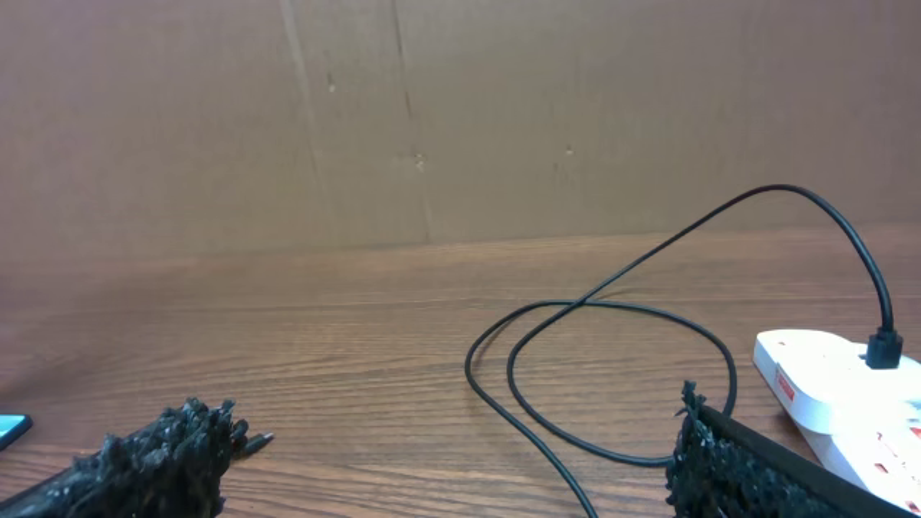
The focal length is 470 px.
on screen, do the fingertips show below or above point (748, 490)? The fingertips appear above point (748, 490) in the picture.
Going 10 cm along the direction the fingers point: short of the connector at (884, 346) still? yes
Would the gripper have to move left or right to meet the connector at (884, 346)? I'd say right.
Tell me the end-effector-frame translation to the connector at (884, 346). Shift 23.8 cm to the right, 8.2 cm down and 14.5 cm forward.
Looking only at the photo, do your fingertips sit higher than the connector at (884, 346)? No.
